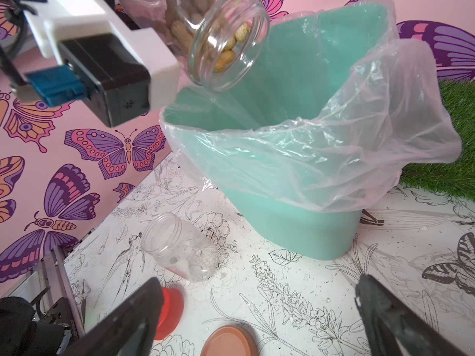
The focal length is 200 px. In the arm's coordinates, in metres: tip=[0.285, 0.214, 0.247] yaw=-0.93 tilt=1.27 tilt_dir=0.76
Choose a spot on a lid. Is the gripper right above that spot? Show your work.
Lid: pixel (229, 341)
Spot straight below the gripper: (324, 352)
Gap right in the image: about -0.126 m
Gap up in the image: about 0.012 m
Image right, in the arm's axes = (cos(yaw), sin(yaw)) = (cos(-0.93), sin(-0.93)) = (0.598, -0.802)
Image up, in the arm's axes = (-sin(yaw), cos(yaw)) = (0.802, 0.598)
Move = gap right * image right + gap up * image up = -0.126 * (0.598, -0.802) + 0.012 * (0.802, 0.598) = (-0.066, 0.108) m
New position = tip + move = (0.285, 0.214) + (-0.066, 0.108) = (0.219, 0.322) m
Distance to move = sqrt((-0.066)^2 + 0.108^2) = 0.127 m
Lined up (within 0.02 m)? 0.127 >= 0.02, so no
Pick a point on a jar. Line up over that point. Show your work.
Jar: pixel (182, 250)
Spot straight below the gripper: (324, 352)
Gap right in the image: about -0.175 m
Gap up in the image: about 0.105 m
Image right, in the arm's axes = (cos(yaw), sin(yaw)) = (cos(-0.93), sin(-0.93)) = (0.598, -0.802)
Image up, in the arm's axes = (-sin(yaw), cos(yaw)) = (0.802, 0.598)
Move = gap right * image right + gap up * image up = -0.175 * (0.598, -0.802) + 0.105 * (0.802, 0.598) = (-0.020, 0.203) m
New position = tip + move = (0.285, 0.214) + (-0.020, 0.203) = (0.265, 0.417) m
Distance to move = sqrt((-0.020)^2 + 0.203^2) = 0.204 m
Lined up to begin with (within 0.02 m)? 0.204 >= 0.02, so no
